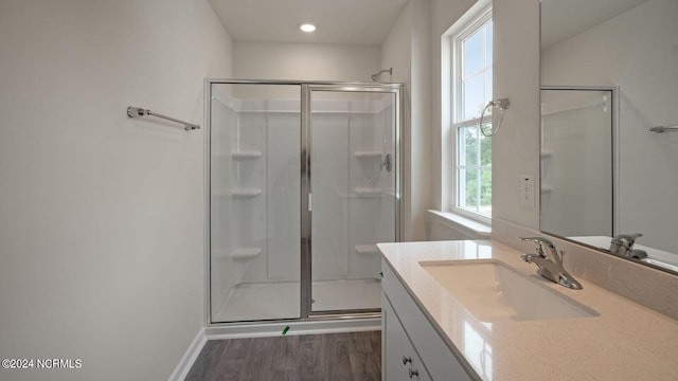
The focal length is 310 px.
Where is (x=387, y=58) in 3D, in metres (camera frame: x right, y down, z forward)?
(0.48, -1.32, 3.05)

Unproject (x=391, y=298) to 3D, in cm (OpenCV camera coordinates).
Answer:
(21, 43, 122)

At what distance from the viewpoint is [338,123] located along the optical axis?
8.37 ft

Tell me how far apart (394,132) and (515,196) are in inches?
51.4

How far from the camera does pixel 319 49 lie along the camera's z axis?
3.29 m

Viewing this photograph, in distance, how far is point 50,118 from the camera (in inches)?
35.5

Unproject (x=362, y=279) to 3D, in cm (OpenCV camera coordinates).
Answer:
(21, 79, 269)

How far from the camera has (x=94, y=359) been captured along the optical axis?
42.3 inches

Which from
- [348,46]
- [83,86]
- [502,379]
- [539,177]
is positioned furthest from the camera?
[348,46]

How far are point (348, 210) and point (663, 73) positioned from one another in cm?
208

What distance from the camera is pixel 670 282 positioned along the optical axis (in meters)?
0.72

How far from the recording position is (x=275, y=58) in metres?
3.26

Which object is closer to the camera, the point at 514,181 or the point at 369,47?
the point at 514,181

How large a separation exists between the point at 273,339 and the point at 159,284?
1.03 metres

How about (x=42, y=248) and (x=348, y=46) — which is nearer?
(x=42, y=248)

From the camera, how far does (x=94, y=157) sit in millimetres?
1084

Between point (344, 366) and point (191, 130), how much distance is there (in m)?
1.81

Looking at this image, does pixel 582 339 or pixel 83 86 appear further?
pixel 83 86

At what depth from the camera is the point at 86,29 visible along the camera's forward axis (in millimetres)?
1033

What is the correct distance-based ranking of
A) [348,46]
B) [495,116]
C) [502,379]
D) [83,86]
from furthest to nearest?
[348,46] → [495,116] → [83,86] → [502,379]

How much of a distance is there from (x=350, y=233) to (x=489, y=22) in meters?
1.81

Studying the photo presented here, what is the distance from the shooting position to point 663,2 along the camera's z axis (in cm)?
74

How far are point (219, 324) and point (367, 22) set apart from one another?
110 inches
